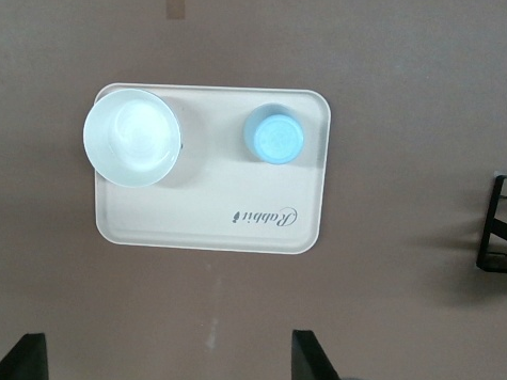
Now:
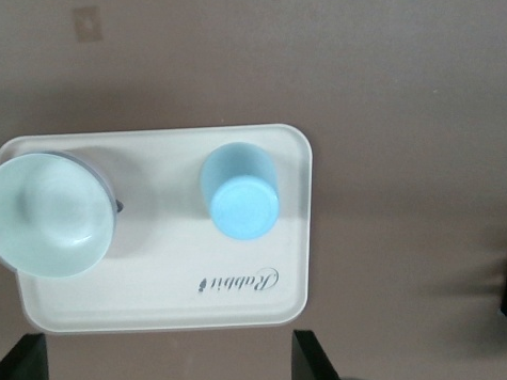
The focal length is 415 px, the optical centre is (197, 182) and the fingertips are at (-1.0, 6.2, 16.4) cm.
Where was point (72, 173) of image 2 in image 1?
[150, 113]
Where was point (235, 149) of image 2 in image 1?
[273, 105]
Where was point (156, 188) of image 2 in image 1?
[210, 133]
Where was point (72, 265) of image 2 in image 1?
[140, 180]
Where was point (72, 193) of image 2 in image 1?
[148, 129]
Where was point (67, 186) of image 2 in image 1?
[145, 123]
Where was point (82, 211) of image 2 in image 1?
[153, 144]
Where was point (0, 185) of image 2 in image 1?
[99, 113]
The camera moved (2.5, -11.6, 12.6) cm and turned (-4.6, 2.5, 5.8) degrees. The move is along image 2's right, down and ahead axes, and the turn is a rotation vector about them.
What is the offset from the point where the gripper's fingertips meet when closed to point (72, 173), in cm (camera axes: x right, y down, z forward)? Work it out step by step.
In image 1: (150, 113)
Lens distortion: small
With the camera's turn undone = (150, 113) rotated by (4.6, -2.5, -5.8) degrees = (122, 84)
Parallax in y = 84 - 173 = -89 px
Pixels from centre = 84 - 182 = -98 px
Depth = (focal length * move down - pixels from centre * move ahead) / parallax = (415 * (-11.6) - (-98) * 12.6) / (-89) = (-4814 - (-1234.8)) / (-89) = -3579.2 / (-89) = 40.2 cm
Right of the camera = (x - centre x) * depth / focal length = (72 - 197) * 40.2 / 415 = -12.1 cm
Down from the camera = (y - centre y) * depth / focal length = (173 - 182) * 40.2 / 415 = -0.9 cm
From the fingertips = (right, down, depth) - fingertips = (-12.1, -0.9, 40.2) - (-1.0, 6.2, 16.4) = (-11.1, -7.1, 23.8) cm
Would closing now pinch that exact spot? no
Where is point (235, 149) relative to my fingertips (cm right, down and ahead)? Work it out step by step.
In image 1: (273, 105)
Lens distortion: small
With the camera's turn undone = (273, 105) rotated by (4.6, -2.5, -5.8) degrees = (246, 64)
Parallax in y = 64 - 149 = -85 px
Pixels from centre = 64 - 182 = -118 px
Depth = (focal length * move down - pixels from centre * move ahead) / parallax = (415 * (-11.6) - (-118) * 12.6) / (-85) = (-4814 - (-1486.8)) / (-85) = -3327.2 / (-85) = 39.1 cm
Right of the camera = (x - centre x) * depth / focal length = (235 - 197) * 39.1 / 415 = 3.6 cm
Down from the camera = (y - centre y) * depth / focal length = (149 - 182) * 39.1 / 415 = -3.1 cm
From the fingertips = (right, down, depth) - fingertips = (3.6, -3.1, 39.1) - (-1.0, 6.2, 16.4) = (4.6, -9.3, 22.7) cm
Would closing now pinch that exact spot? no
